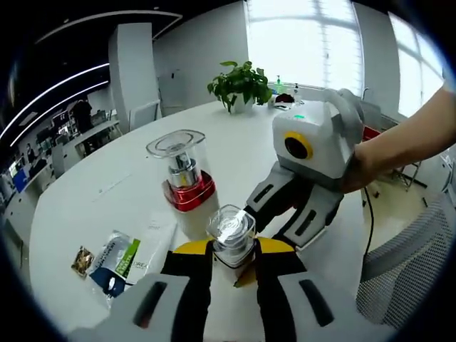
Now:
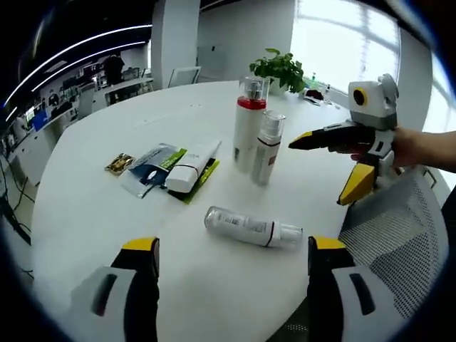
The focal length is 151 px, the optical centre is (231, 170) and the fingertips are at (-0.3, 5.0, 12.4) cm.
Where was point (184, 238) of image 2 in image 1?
out of view
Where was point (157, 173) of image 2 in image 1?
[116, 281]
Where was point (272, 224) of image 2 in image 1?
out of view
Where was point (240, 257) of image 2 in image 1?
out of view
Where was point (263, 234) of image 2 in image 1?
out of view
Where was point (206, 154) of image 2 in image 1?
[162, 246]
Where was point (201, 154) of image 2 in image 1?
[156, 247]
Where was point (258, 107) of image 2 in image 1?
[193, 205]
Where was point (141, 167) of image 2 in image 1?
[99, 272]
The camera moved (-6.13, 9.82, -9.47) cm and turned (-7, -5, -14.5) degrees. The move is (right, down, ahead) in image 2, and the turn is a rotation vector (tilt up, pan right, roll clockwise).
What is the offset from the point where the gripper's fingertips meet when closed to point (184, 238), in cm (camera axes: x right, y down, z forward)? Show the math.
Same point in image 1: out of view, so can't triangulate
Estimated depth ≈ 17.7 cm
Right of the camera ≈ -6.1 cm
Down from the camera ≈ 8.9 cm
Offset = (right, down, depth) - fingertips = (-6.1, 8.9, 17.7) - (-0.3, 5.0, 12.4) = (-5.8, 3.9, 5.3) cm
Would closing now pinch that exact spot? no
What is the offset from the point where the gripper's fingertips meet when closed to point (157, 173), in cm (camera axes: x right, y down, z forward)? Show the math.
Same point in image 1: (116, 281)
Lens distortion: too large to triangulate
Estimated depth ≈ 25.6 cm
Right of the camera ≈ -13.7 cm
Down from the camera ≈ 0.5 cm
Offset = (right, down, depth) - fingertips = (-13.7, 0.5, 25.6) - (-0.3, 5.0, 12.4) = (-13.4, -4.5, 13.2) cm
Would closing now pinch that exact spot? no
